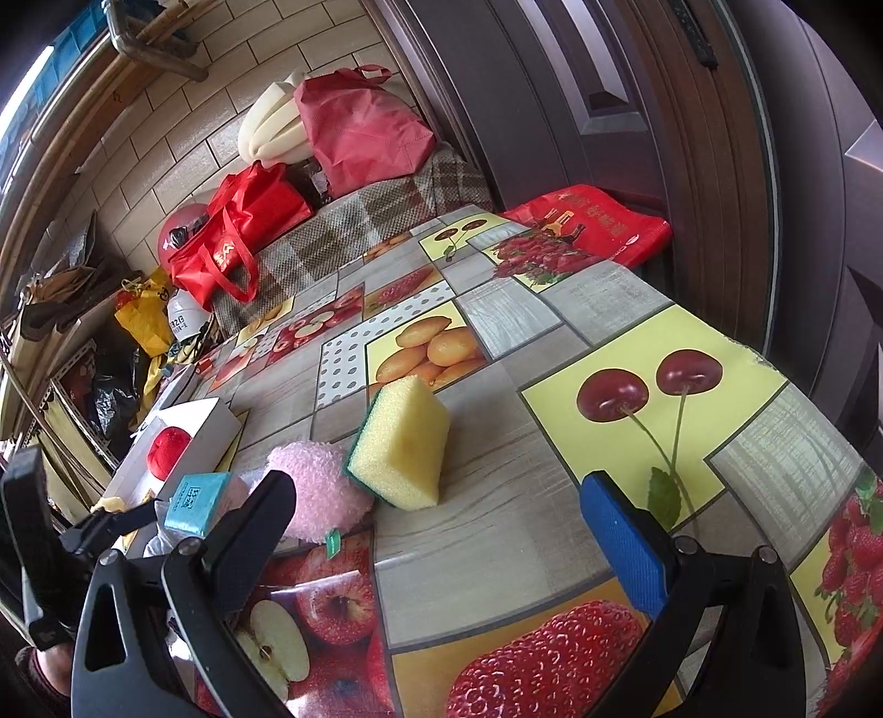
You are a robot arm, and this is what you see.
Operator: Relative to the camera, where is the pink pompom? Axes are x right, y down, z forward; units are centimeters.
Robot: (-5.2, 6.3, 15.4)
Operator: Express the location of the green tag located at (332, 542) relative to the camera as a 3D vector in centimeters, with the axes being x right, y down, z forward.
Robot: (-5.4, 8.6, 15.4)
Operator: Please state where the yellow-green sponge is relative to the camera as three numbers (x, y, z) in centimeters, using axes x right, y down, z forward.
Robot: (-1.8, 3.6, 14.9)
